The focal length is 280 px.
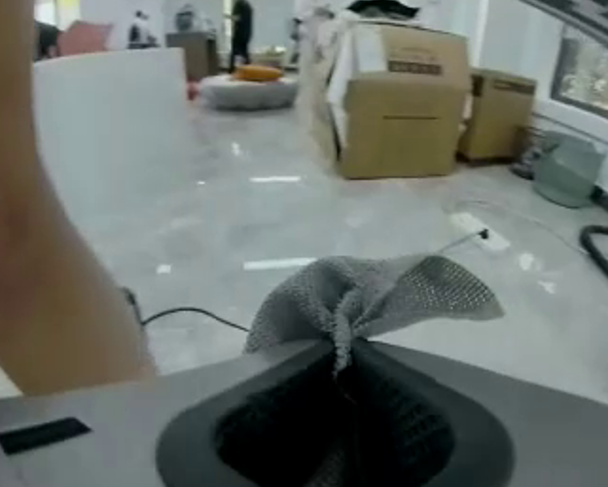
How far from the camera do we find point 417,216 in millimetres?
1055

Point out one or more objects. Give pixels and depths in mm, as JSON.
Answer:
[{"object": "cloth", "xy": [372, 294], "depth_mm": 121}]

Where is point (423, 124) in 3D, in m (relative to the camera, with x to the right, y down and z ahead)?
(0.533, -0.532, 1.147)

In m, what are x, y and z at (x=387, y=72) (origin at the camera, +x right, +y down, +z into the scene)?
(0.324, -0.679, 0.989)

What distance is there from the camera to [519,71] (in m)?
1.609

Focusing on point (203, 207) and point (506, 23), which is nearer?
point (203, 207)

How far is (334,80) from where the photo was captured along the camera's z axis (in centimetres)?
104.9

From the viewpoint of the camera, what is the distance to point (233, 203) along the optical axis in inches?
45.01

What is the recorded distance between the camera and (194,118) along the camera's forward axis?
2.306 m

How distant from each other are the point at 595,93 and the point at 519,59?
26.83 inches

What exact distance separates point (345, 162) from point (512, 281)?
2.699 ft

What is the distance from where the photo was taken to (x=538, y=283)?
73.5cm

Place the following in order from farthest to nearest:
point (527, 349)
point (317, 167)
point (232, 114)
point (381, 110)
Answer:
point (232, 114) → point (317, 167) → point (381, 110) → point (527, 349)

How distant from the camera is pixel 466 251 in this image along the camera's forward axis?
0.880m

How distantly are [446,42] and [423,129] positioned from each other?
41.0cm

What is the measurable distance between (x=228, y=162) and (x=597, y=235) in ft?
6.131

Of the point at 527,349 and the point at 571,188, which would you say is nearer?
the point at 527,349

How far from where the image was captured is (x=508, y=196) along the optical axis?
1201mm
